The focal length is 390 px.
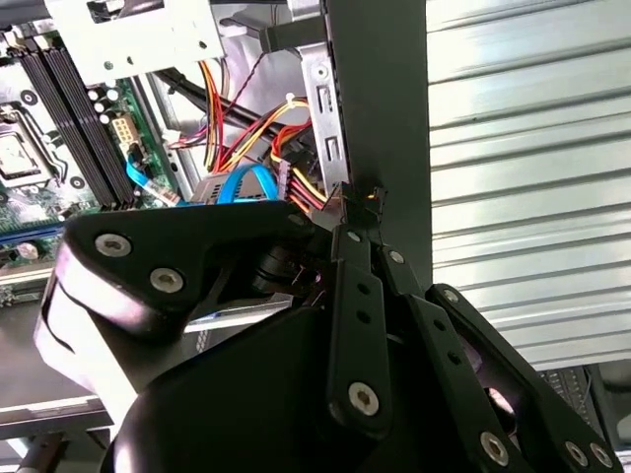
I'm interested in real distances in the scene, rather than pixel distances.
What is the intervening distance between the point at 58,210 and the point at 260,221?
33.6cm

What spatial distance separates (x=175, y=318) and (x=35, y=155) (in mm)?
338

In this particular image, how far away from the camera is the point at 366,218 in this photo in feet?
0.481

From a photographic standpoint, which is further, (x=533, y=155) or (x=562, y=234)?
(x=562, y=234)

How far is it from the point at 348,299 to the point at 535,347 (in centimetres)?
52.9

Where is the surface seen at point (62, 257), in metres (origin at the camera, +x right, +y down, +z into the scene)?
(-0.046, 0.004, 0.070)

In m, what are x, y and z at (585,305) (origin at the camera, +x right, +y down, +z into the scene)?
(0.333, 0.088, 0.474)

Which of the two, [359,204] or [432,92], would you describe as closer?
[359,204]

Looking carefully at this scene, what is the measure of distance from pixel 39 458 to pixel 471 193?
656 millimetres

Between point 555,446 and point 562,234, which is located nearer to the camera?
point 555,446

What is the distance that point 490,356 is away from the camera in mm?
103

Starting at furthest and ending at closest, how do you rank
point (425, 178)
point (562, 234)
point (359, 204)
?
point (562, 234)
point (425, 178)
point (359, 204)

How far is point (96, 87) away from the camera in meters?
0.294

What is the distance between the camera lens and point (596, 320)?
48.8 cm

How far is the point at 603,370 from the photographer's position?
2.248ft

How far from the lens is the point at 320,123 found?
0.552 ft

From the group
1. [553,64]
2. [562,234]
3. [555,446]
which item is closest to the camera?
[555,446]

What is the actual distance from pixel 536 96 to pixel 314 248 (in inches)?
12.31

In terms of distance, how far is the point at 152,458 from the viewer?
5.1 cm

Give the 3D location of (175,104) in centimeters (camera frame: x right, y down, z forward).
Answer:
(-11.4, -10.6, 31.9)

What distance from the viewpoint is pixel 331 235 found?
0.416ft

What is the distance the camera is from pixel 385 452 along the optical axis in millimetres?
66

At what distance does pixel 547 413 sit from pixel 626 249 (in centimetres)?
45.0
